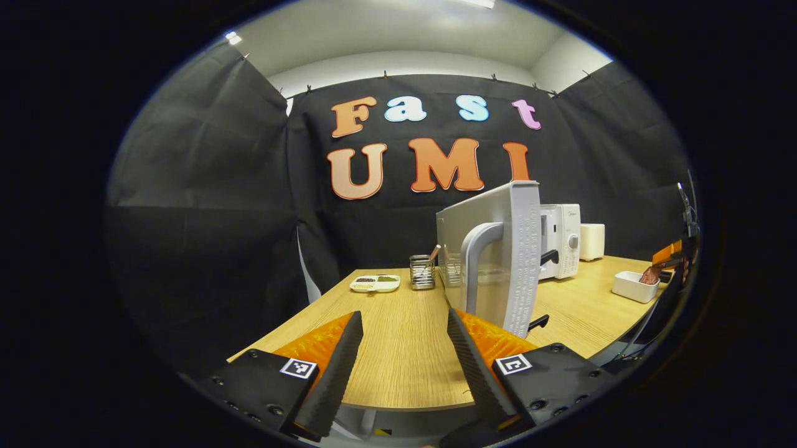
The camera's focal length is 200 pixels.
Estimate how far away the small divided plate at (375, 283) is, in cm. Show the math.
Real size ≈ 16.4 cm
Opposite edges: (350, 283), (400, 283)
Apparent size = 400 - 350 = 50 px
Depth = focal length × real size / apparent size = 200 × 16.4 / 50 = 65.6 cm
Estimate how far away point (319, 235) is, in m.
1.027
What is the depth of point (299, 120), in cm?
98.4
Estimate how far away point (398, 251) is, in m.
0.985
